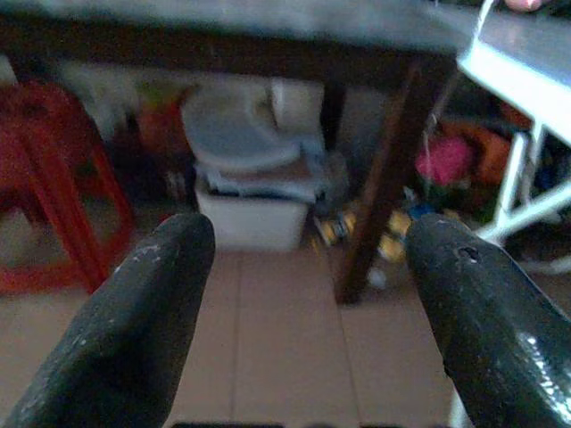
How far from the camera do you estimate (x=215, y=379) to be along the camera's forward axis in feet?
2.67

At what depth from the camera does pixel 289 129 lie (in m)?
1.10

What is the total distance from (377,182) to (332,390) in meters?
0.48

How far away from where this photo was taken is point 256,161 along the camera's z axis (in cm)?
95.6

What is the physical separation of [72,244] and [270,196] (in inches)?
18.30

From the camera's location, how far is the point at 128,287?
0.07 meters

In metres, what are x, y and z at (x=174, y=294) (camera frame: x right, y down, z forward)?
(-0.022, 0.015, 0.070)

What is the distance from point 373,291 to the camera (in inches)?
40.51

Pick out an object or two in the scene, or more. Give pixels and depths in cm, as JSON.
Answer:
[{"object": "white bin", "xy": [254, 209], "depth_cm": 95.6}]

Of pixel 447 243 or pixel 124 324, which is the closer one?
pixel 124 324

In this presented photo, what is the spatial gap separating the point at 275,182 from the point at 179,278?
0.88 metres

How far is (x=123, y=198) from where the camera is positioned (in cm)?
96.7

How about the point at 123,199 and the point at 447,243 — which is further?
the point at 123,199

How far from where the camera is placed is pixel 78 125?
0.77 m

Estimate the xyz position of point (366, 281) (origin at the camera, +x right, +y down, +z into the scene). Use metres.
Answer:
(0.200, 0.165, 0.919)

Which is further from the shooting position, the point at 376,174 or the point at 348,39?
the point at 376,174

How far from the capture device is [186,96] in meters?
1.10

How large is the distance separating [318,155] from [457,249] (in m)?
1.01
